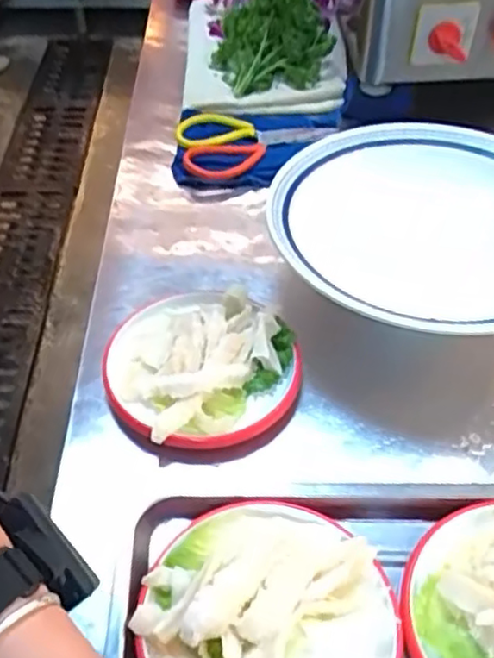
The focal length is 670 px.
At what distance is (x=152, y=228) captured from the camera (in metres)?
0.78

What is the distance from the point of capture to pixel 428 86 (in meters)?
0.91

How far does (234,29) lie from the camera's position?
3.188 ft

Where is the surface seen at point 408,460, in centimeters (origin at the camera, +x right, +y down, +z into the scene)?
(13.4, 11.1, 56.7)

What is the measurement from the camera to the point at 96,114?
90.14 inches

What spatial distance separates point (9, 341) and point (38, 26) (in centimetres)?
147.9

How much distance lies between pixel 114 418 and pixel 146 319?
110 millimetres

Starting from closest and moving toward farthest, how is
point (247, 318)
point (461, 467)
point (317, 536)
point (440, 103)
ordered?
point (317, 536) → point (461, 467) → point (247, 318) → point (440, 103)

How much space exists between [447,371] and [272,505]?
8.75 inches

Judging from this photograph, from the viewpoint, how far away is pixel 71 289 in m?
1.77

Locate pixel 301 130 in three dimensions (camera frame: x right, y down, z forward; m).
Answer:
(0.066, -0.246, 0.867)

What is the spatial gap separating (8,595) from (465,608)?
0.29 metres

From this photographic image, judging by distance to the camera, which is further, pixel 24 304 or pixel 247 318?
pixel 24 304

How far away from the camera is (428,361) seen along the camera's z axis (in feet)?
2.07

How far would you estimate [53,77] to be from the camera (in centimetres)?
241.4

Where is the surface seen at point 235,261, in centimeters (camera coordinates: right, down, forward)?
(-1.3, -7.1, 72.2)

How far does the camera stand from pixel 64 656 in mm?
306

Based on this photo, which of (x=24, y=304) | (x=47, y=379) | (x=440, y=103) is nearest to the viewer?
(x=440, y=103)

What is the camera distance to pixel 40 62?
2498 mm

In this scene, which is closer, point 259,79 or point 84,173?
point 259,79

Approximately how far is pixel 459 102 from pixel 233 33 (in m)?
0.32

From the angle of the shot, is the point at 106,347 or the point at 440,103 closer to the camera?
the point at 106,347

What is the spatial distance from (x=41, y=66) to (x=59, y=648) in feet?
8.15
